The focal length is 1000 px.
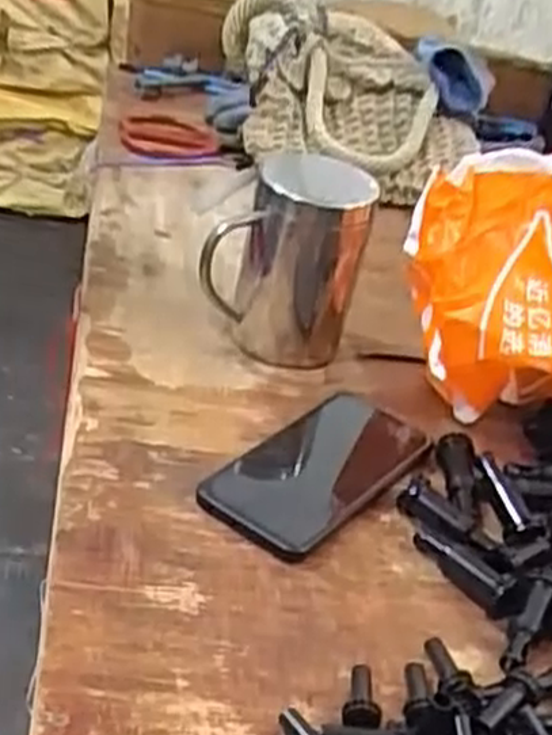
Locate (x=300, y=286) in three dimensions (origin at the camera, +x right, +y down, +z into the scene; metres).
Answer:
(0.017, -0.053, 0.722)

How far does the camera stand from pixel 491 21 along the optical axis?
263.7cm

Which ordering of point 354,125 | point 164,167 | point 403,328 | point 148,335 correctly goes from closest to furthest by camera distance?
1. point 148,335
2. point 403,328
3. point 164,167
4. point 354,125

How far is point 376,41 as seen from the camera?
1.02 meters

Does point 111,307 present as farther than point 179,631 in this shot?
Yes

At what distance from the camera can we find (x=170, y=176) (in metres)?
0.91

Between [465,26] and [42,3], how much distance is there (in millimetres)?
1040

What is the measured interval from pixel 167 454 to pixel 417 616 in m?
0.17

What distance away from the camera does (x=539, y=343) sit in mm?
604

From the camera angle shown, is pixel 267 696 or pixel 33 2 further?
pixel 33 2

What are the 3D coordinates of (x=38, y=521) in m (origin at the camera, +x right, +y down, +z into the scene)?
(-0.365, 0.236, 1.513)

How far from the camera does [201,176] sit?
2.985ft

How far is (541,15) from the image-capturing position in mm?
2687

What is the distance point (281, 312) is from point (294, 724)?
37.5cm

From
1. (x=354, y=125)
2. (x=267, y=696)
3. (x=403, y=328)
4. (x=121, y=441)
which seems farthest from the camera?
(x=354, y=125)

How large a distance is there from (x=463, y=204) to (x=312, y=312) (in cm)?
15.2

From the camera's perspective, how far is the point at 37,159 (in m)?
2.24

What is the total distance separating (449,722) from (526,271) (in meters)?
0.29

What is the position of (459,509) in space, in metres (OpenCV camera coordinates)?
(0.104, 0.081, 0.567)

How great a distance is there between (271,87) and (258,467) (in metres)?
0.39

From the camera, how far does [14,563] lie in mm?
1463

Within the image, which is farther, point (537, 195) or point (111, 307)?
point (111, 307)

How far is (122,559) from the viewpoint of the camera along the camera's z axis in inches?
19.98
